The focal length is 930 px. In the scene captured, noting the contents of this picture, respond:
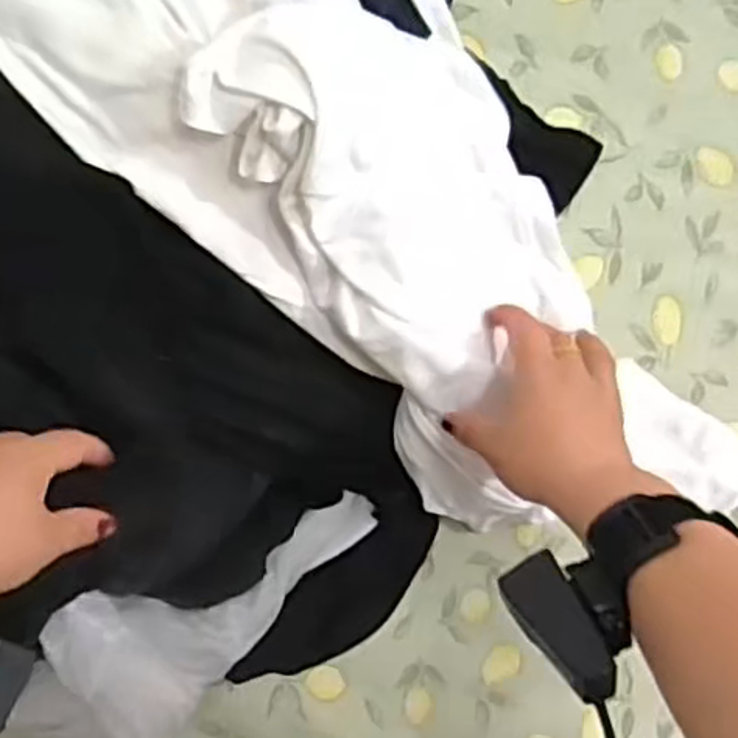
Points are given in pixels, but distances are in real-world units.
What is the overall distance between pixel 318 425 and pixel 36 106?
0.797 ft

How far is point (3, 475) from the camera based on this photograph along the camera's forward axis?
43.3 centimetres

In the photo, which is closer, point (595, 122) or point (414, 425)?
point (414, 425)

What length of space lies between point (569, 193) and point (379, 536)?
10.38 inches

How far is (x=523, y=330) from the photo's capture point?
0.546m

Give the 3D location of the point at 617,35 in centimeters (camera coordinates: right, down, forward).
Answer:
(16.9, -22.8, 67.7)

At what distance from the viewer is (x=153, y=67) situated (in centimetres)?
50.2

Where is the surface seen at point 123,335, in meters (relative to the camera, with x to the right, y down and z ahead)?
(-0.135, -0.018, 0.509)

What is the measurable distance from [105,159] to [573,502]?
11.93 inches

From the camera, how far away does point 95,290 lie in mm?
499

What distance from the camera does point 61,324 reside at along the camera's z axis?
0.497m

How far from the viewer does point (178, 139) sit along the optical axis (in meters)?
0.506

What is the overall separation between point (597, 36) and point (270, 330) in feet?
1.054

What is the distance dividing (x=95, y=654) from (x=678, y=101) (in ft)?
1.754

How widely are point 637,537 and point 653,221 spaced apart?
31.3 centimetres

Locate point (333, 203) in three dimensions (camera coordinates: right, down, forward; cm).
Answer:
(-1.9, -8.8, 50.6)

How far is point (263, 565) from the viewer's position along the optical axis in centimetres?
58.6

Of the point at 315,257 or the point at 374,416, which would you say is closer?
the point at 315,257

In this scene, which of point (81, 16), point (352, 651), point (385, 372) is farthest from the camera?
point (352, 651)

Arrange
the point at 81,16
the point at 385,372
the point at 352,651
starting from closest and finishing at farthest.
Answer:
1. the point at 81,16
2. the point at 385,372
3. the point at 352,651

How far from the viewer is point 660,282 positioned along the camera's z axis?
663 mm

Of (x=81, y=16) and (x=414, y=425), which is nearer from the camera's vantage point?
(x=81, y=16)

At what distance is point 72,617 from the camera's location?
1.836 feet
